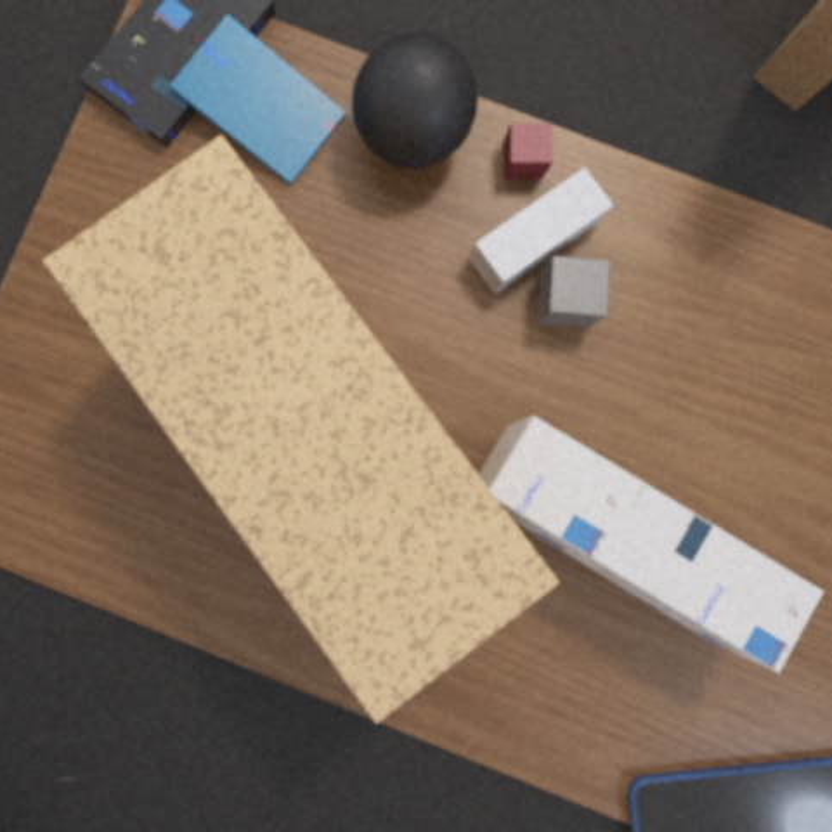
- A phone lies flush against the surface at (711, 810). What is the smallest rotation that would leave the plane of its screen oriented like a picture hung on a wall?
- 90 deg.
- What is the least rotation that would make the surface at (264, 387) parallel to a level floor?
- 0 deg.
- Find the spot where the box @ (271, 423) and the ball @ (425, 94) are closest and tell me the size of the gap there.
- 0.07 meters.
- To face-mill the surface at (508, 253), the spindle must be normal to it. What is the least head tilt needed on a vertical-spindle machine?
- 0 deg.
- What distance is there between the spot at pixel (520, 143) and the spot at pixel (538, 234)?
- 0.05 meters.
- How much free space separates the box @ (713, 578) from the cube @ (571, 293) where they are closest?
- 0.06 meters.
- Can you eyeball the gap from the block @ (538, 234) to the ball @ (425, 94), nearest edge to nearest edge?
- 0.05 meters.
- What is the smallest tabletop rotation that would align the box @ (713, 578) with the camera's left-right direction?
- 31 deg.
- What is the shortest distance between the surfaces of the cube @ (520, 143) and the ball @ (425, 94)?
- 0.02 meters.
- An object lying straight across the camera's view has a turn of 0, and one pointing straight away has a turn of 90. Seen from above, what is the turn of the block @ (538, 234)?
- 36 deg.
